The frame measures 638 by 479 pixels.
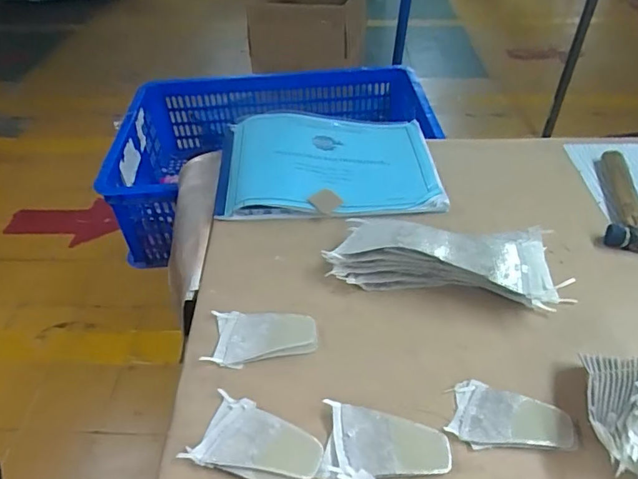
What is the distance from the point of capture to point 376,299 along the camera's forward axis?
1.656 feet

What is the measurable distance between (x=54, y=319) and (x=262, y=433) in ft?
3.857

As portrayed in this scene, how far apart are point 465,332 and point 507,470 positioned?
0.127m

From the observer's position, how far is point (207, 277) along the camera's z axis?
529 millimetres

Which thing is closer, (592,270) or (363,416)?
(363,416)

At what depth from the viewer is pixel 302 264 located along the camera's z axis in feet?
1.737

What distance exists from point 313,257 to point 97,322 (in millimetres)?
1030

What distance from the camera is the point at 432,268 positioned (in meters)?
0.494

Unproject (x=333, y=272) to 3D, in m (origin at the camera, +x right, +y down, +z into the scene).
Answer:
(0.016, 0.035, 0.510)

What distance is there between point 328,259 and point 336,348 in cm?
9.7

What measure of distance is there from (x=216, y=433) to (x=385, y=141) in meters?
0.440

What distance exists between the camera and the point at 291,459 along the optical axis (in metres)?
0.379

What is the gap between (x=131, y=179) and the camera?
0.843 m

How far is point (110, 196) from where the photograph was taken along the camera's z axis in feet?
2.469

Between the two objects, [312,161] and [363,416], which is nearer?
[363,416]

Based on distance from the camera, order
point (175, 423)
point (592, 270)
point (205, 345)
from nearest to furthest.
1. point (175, 423)
2. point (205, 345)
3. point (592, 270)

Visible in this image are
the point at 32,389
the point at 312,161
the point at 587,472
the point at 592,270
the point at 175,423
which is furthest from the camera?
the point at 32,389

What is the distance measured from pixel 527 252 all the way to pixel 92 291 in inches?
49.55

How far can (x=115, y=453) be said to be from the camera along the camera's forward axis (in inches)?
43.73

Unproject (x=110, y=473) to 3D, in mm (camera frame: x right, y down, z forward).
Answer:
(-465, 523, 1081)

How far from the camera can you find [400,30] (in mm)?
1556

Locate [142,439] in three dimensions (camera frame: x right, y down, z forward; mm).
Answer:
(-411, 465, 1127)

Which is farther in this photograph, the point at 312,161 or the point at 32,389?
the point at 32,389
